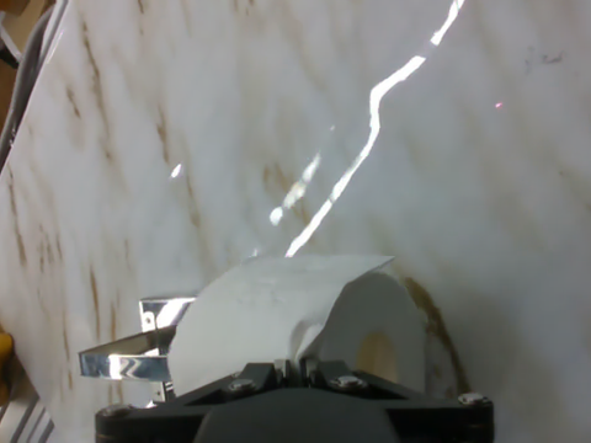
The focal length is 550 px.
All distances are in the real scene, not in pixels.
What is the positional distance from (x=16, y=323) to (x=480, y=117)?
55.4 cm

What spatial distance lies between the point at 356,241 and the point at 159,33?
280 millimetres

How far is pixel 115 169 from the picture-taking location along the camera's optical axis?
1.773 ft

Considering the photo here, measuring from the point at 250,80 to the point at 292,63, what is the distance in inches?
1.64

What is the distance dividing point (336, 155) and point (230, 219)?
0.360 ft

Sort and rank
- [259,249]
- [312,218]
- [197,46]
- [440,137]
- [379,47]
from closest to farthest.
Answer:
[440,137]
[379,47]
[312,218]
[259,249]
[197,46]

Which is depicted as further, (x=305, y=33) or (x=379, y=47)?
(x=305, y=33)

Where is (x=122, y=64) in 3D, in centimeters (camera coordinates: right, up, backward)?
(-16.6, 15.1, -53.9)

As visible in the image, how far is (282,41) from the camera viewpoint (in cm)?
42.2

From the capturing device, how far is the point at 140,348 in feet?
1.393

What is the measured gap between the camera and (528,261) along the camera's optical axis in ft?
1.017

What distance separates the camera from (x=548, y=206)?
0.305 meters

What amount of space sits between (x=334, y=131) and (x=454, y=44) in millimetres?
98

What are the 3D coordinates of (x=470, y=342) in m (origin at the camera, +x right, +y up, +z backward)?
(0.103, -0.071, -0.328)

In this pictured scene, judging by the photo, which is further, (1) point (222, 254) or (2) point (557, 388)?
(1) point (222, 254)

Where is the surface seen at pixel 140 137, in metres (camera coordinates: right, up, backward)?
(-0.143, 0.078, -0.519)

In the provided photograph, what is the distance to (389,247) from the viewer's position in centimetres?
36.2

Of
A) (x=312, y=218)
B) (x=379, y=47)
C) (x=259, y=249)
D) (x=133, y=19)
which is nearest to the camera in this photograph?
(x=379, y=47)

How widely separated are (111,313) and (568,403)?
39.9cm

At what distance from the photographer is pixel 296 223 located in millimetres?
408

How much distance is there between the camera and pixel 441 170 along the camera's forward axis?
13.48 inches

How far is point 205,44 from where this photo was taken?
0.472 metres

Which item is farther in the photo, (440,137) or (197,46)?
(197,46)
